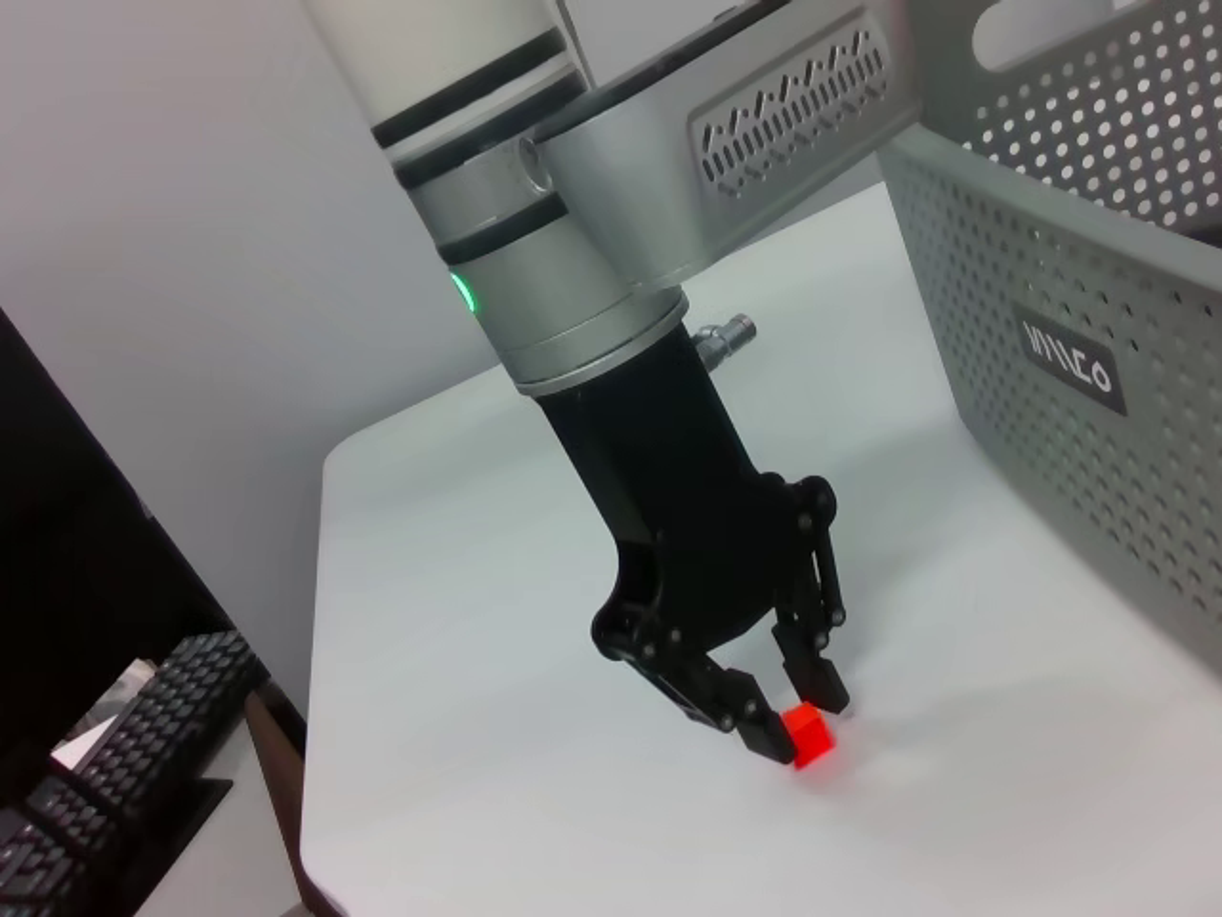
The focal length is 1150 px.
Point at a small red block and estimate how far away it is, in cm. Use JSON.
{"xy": [812, 734], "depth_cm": 39.1}
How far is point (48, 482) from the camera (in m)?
0.845
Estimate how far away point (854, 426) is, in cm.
56.6
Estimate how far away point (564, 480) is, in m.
0.638
